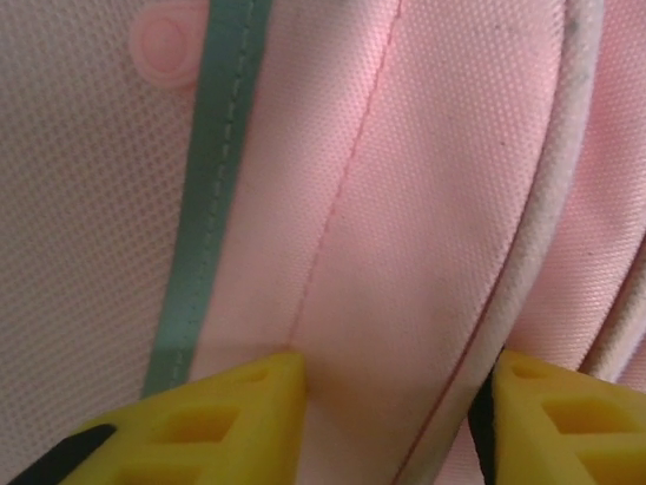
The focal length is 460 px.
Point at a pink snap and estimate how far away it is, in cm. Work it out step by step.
Position in the image: (165, 38)
Endpoints: (161, 87), (171, 1)
Span in pixels = sqrt((171 - 161)^2 + (87 - 1)^2) = 87 px
Real span: about 1.4 cm
Depth = focal length * real span / span in pixels = 460 * 1.4 / 87 = 7.4 cm
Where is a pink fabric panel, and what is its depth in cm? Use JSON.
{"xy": [406, 214], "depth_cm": 7.8}
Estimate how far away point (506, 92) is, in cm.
6.8
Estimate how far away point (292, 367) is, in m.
0.08
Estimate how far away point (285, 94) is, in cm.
7.6
